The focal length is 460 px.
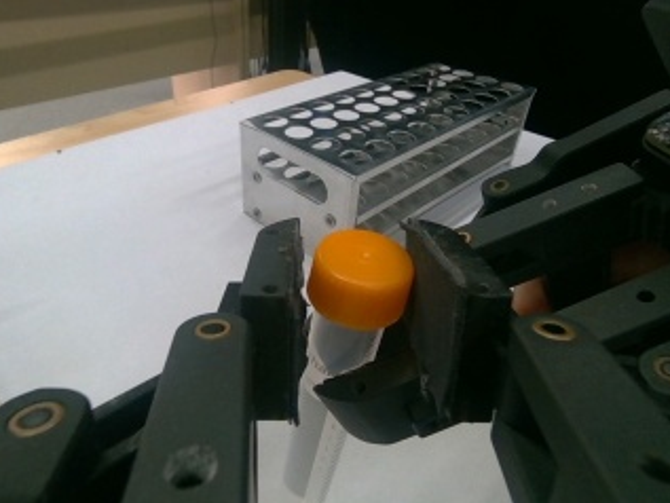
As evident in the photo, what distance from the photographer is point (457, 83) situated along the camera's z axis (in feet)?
1.303

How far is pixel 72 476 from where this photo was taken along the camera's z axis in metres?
0.051

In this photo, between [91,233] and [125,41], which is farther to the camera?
[125,41]

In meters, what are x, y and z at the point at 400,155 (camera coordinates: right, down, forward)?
(0.039, -0.059, 0.282)

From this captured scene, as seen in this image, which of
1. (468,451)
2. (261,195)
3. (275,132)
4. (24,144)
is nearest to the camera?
(468,451)

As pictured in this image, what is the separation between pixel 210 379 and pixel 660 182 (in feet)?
0.381

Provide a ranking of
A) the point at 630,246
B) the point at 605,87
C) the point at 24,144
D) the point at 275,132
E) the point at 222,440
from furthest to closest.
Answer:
1. the point at 605,87
2. the point at 24,144
3. the point at 275,132
4. the point at 630,246
5. the point at 222,440

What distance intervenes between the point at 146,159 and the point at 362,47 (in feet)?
3.748

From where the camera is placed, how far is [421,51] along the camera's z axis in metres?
1.239

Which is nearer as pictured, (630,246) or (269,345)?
(269,345)

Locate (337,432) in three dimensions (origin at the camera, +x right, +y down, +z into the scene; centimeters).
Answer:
(0.0, 5.0, 12.7)

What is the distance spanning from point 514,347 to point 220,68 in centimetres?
185.2

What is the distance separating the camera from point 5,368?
0.220 meters

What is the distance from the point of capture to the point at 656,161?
115mm

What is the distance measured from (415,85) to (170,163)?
22.3cm

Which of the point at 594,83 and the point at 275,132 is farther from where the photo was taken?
the point at 594,83

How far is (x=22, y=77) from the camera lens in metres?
1.297

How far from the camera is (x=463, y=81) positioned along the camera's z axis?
0.405 meters

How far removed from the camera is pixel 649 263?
4.80 inches

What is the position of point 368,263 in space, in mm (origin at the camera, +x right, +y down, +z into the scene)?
(7, 2, 95)

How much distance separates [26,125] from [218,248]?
1.612 metres

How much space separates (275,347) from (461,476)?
0.163 m

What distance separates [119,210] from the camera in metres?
0.338
